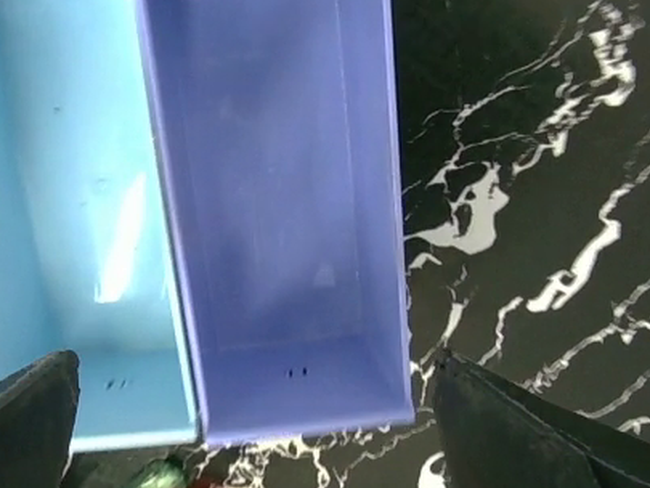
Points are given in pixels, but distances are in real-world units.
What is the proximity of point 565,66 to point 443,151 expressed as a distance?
5.8 centimetres

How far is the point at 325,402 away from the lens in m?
0.23

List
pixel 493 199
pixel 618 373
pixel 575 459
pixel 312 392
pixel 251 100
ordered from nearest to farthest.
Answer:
pixel 575 459 → pixel 312 392 → pixel 251 100 → pixel 493 199 → pixel 618 373

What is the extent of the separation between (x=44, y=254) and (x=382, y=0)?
174mm

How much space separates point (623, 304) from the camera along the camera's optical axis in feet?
0.98

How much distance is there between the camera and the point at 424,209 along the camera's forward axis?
0.28m

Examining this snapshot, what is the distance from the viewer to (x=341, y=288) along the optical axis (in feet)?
0.93

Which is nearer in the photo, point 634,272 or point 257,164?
point 257,164

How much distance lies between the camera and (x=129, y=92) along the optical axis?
25.3cm

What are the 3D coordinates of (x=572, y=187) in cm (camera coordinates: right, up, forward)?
(10.5, 2.4, 28.4)

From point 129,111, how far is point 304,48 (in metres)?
0.07

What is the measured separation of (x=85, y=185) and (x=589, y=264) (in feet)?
0.74

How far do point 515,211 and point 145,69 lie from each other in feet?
0.57

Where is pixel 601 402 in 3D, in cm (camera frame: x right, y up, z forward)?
(13.2, -7.7, 31.2)

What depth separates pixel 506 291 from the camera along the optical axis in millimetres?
294

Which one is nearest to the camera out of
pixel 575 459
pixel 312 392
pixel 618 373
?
pixel 575 459

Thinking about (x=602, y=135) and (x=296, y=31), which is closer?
(x=296, y=31)

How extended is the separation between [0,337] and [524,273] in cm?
22.2

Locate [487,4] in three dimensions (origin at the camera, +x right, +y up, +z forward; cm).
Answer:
(6.3, 9.5, 26.3)

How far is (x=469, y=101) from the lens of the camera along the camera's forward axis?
272 mm

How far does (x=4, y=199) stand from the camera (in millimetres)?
237

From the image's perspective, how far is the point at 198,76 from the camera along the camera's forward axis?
25.6cm

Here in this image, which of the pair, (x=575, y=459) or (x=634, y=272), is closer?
(x=575, y=459)
